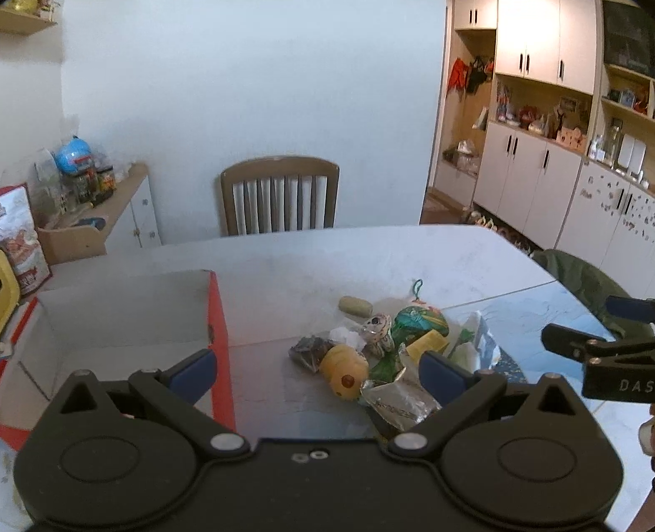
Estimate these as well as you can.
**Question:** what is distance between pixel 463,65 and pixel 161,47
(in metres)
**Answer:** 2.82

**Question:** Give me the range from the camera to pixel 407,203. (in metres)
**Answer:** 1.52

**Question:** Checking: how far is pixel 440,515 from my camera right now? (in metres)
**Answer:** 0.04

